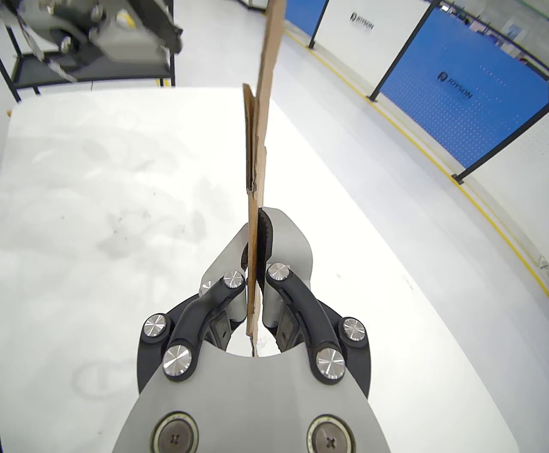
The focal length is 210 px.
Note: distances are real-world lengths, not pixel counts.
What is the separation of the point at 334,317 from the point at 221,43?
2910 millimetres

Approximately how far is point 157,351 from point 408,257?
155.5 cm

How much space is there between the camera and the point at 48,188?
11.93 inches

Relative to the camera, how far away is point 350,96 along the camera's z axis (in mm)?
2258

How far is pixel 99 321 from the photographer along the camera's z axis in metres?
0.236

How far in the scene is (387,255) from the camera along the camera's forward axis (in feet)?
1.271

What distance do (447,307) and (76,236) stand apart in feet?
5.598

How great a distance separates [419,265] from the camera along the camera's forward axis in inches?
48.69

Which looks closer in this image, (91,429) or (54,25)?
(54,25)

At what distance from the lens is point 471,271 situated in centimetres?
132.8

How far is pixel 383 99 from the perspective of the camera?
233.5cm

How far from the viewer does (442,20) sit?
1647 millimetres

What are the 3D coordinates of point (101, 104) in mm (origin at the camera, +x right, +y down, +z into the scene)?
(-325, -248, 421)

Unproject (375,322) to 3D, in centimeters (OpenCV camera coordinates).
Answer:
(18.5, 15.8, 31.1)

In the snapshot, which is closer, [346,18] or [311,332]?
[311,332]

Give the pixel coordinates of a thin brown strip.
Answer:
[260,129]

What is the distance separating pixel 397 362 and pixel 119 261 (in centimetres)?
42.3

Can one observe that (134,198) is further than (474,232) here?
No
